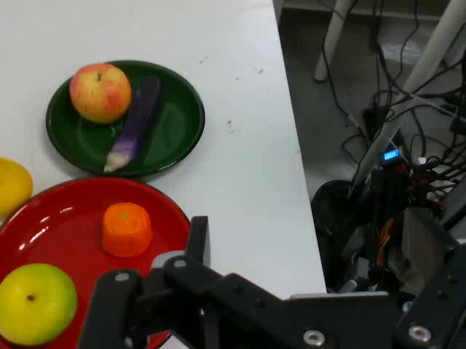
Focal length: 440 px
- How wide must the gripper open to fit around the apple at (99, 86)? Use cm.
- 8.2 cm
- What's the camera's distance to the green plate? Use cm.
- 63.8 cm
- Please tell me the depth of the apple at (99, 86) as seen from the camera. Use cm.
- 60.9 cm
